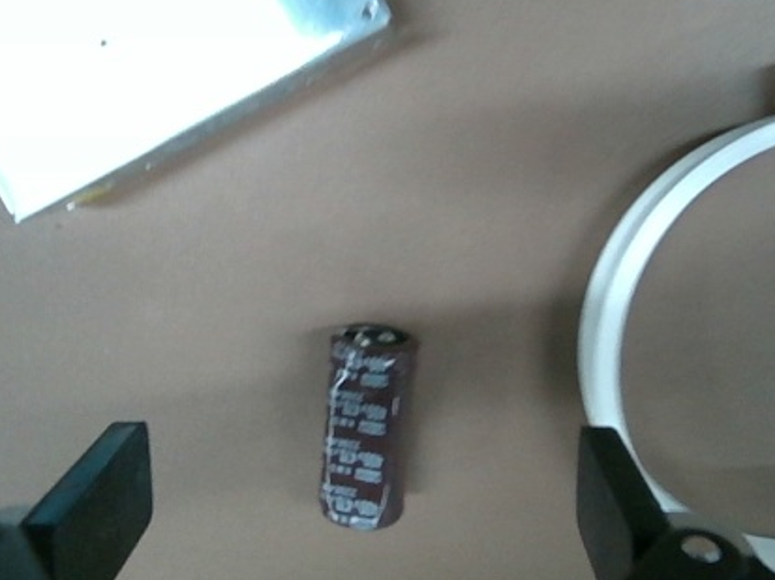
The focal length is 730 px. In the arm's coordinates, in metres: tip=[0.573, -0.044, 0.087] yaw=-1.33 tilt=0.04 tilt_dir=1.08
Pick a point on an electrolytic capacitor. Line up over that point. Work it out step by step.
Electrolytic capacitor: pixel (366, 428)
Going straight down, the gripper lands at: (383, 372)
Offset right in the picture ~ -0.006 m
Offset up in the picture ~ -0.018 m
Picture right, in the arm's axes = (cos(yaw), sin(yaw)) = (cos(-1.33), sin(-1.33)) = (0.238, -0.971)
Picture up, in the arm's axes = (-sin(yaw), cos(yaw)) = (0.971, 0.238)
Move = offset right * picture right + offset up * picture up = -0.006 * (0.238, -0.971) + (-0.018) * (0.971, 0.238) = (-0.019, 0.002) m
Target = tip + move = (0.573, -0.044) + (-0.019, 0.002) = (0.554, -0.042) m
Distance to move = sqrt((-0.019)**2 + 0.002**2) = 0.019 m
Already lined up (within 0.02 m)? 0.019 < 0.02, so yes
